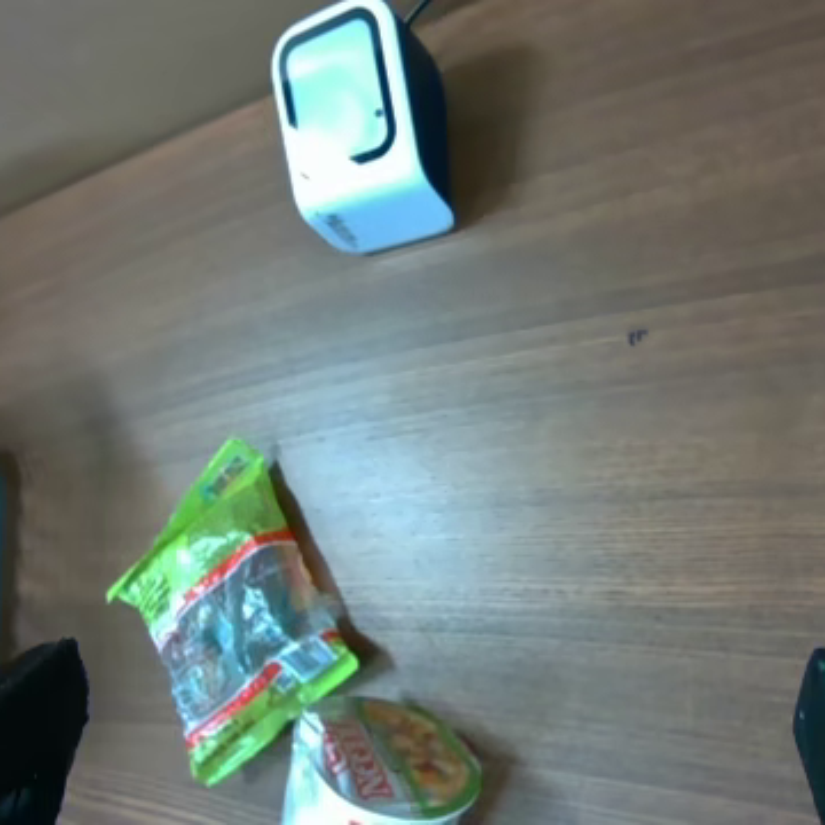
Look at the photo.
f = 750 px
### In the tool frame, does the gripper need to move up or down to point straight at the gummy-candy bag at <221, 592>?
down

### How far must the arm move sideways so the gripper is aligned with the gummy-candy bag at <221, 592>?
137 mm left

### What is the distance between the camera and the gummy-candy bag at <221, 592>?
457 mm

